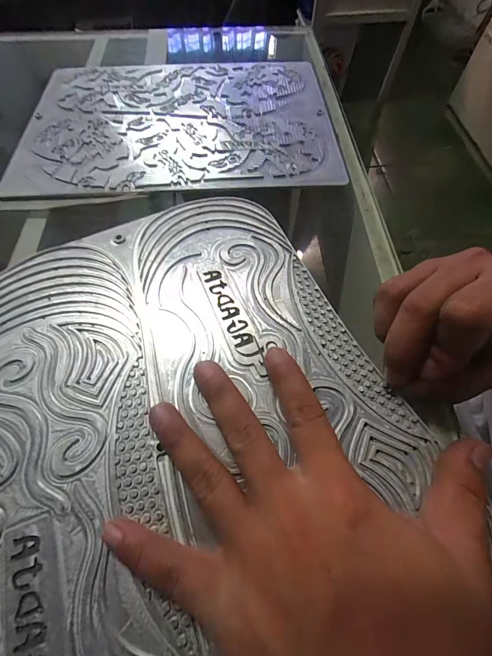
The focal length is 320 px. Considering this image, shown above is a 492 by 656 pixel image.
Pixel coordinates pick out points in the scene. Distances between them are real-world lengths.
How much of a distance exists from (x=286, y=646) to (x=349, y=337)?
13.8 centimetres

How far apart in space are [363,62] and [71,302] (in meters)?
1.981

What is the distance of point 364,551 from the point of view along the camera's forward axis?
0.112 metres

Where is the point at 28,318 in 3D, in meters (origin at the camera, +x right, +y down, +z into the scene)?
(-0.133, -0.006, 0.193)

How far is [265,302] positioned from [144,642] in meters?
0.166

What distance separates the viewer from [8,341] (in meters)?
0.186

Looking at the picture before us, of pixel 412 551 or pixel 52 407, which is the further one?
pixel 52 407

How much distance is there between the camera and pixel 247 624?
0.113m

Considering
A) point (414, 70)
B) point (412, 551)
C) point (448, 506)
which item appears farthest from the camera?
point (414, 70)

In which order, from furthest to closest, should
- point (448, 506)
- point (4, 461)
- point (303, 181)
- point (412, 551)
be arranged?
point (303, 181)
point (4, 461)
point (448, 506)
point (412, 551)

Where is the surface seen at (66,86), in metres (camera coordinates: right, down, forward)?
(-0.188, -0.252, 0.321)

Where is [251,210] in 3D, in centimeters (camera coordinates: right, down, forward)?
(0.4, -9.0, 24.0)

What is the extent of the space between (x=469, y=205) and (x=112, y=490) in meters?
1.640

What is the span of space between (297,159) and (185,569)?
0.286 meters

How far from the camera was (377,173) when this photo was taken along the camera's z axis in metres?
1.418

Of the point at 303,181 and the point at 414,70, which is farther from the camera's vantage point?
the point at 414,70

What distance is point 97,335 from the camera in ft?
0.620

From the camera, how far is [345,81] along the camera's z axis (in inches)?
63.42

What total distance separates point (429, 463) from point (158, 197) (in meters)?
0.250

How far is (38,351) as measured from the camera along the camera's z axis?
183mm

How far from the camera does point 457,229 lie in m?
1.325

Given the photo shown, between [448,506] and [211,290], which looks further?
[211,290]

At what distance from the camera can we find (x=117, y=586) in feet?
0.449
